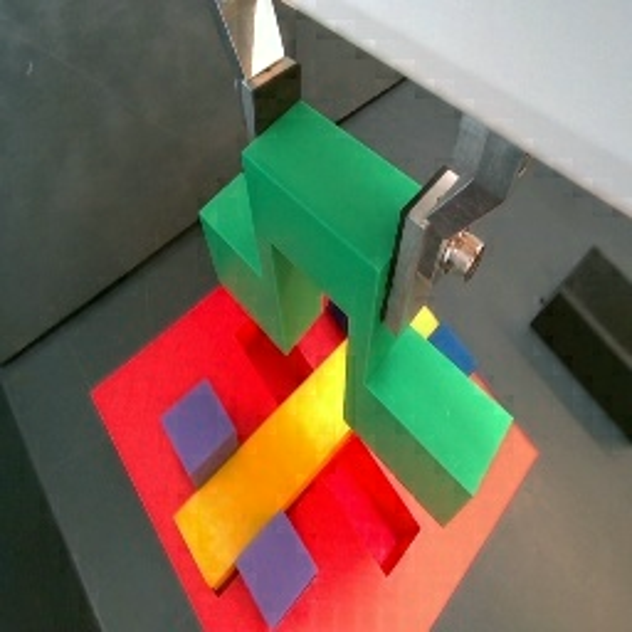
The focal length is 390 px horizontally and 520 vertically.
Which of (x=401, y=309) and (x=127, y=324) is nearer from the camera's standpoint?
(x=401, y=309)

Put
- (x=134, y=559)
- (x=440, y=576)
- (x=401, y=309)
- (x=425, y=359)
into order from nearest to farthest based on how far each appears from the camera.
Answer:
(x=401, y=309), (x=425, y=359), (x=440, y=576), (x=134, y=559)

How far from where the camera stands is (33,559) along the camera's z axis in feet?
0.812

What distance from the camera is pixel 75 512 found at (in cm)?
28.6

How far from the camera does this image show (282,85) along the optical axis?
146 millimetres

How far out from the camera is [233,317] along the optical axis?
298 millimetres

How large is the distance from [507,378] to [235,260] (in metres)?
0.283

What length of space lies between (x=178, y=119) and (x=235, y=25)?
0.257 m

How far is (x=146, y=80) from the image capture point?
13.44 inches

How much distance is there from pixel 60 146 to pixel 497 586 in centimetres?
43.7

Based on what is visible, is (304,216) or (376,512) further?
(376,512)

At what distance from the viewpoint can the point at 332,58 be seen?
44.2 cm

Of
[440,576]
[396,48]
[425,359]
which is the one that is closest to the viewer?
[396,48]

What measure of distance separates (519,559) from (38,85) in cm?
47.3

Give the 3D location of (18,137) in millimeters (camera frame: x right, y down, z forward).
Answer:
(-226, -106, 299)

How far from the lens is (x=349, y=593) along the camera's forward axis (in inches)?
9.33

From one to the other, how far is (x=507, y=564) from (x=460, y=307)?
177mm

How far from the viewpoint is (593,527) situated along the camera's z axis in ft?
1.050

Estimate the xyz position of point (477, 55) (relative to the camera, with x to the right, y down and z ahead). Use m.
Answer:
(0.027, -0.032, 0.062)

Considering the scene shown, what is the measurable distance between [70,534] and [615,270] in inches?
20.21

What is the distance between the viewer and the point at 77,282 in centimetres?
33.7

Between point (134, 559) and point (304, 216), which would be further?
point (134, 559)

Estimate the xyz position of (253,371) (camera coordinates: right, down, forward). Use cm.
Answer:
(-4.1, 2.9, 28.4)
